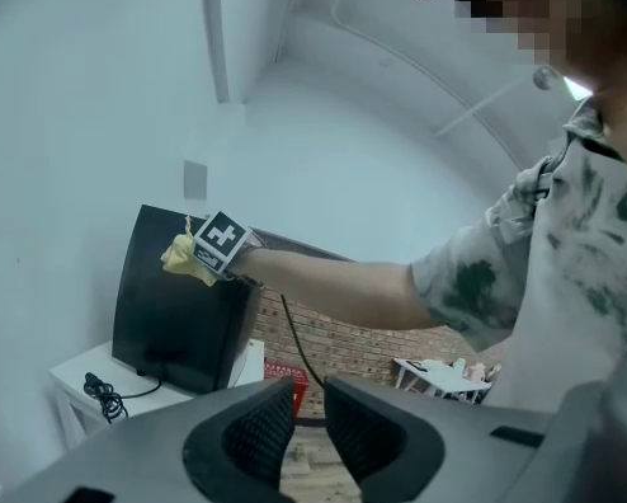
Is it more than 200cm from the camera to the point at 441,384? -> No.
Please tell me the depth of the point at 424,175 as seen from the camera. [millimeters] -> Depth: 1591mm.
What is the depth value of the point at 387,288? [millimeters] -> It's roughly 251mm from the lens.
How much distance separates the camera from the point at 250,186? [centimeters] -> Around 119.1cm.
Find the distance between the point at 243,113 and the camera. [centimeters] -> The depth is 117.3cm.
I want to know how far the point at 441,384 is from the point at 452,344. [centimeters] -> approx 88.4cm
